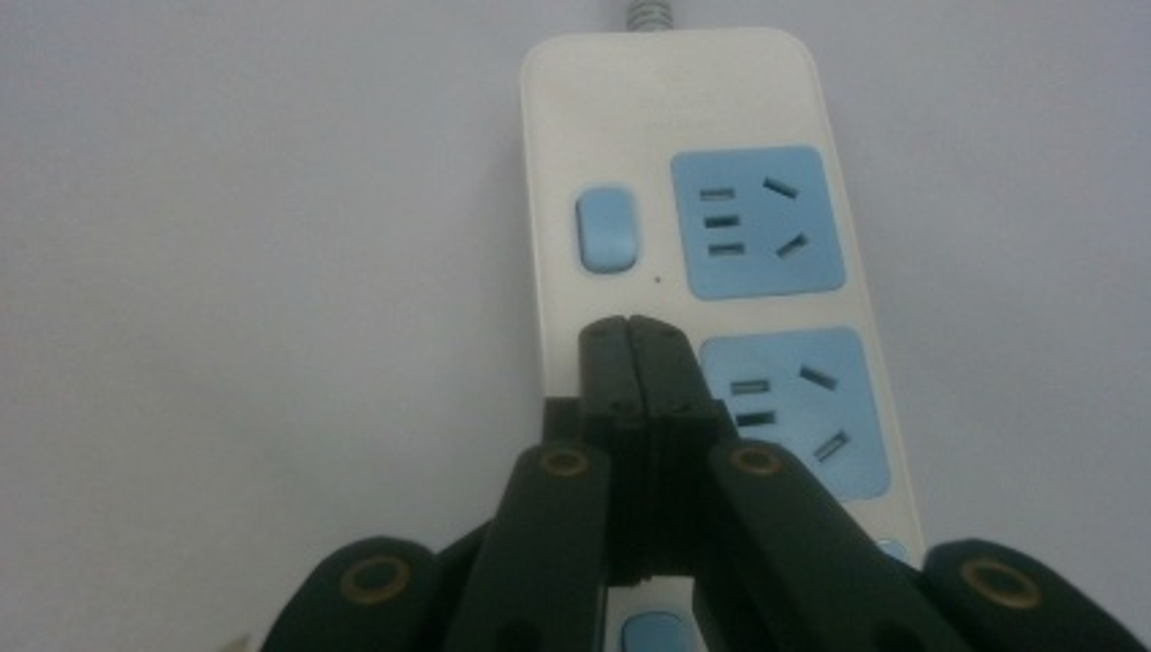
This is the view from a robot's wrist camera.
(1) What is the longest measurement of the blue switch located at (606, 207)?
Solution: 1.9 centimeters
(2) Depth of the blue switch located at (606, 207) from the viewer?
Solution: 12.6 centimeters
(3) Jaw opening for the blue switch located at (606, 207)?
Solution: 1.2 centimeters
